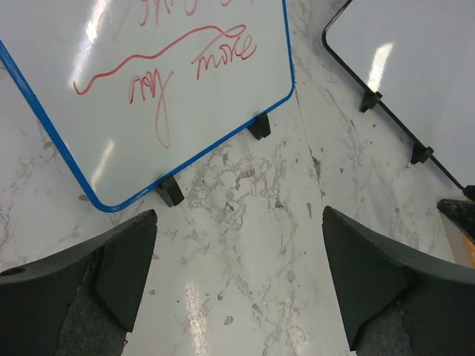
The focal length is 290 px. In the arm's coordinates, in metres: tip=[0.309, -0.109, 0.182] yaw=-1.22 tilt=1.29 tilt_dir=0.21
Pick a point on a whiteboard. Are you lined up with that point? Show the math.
Whiteboard: at (137, 85)
Where the gripper would land if lowered straight down: (165, 255)
Gap right in the picture ≈ -0.055 m
Gap up in the picture ≈ 0.127 m
Picture right, in the arm's axes = (cos(yaw), sin(yaw)) = (cos(-1.22), sin(-1.22)) = (0.344, -0.939)
Picture up, in the arm's axes = (-sin(yaw), cos(yaw)) = (0.939, 0.344)
Move = gap right * picture right + gap up * picture up = -0.055 * (0.344, -0.939) + 0.127 * (0.939, 0.344) = (0.100, 0.095) m
Target = tip + move = (0.309, -0.109) + (0.100, 0.095) = (0.409, -0.014) m
Distance to move = sqrt(0.100^2 + 0.095^2) = 0.138 m
Lined up (within 0.02 m)? 0.138 >= 0.02, so no
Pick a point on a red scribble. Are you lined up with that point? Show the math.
Red scribble: at (230, 52)
Where the gripper would land if lowered straight down: (165, 255)
Gap right in the picture ≈ 0.032 m
Gap up in the picture ≈ 0.203 m
Picture right, in the arm's axes = (cos(yaw), sin(yaw)) = (cos(-1.22), sin(-1.22)) = (0.344, -0.939)
Picture up, in the arm's axes = (-sin(yaw), cos(yaw)) = (0.939, 0.344)
Move = gap right * picture right + gap up * picture up = 0.032 * (0.344, -0.939) + 0.203 * (0.939, 0.344) = (0.202, 0.040) m
Target = tip + move = (0.309, -0.109) + (0.202, 0.040) = (0.511, -0.069) m
Distance to move = sqrt(0.202^2 + 0.040^2) = 0.206 m
Lined up (within 0.02 m)? 0.206 >= 0.02, so no
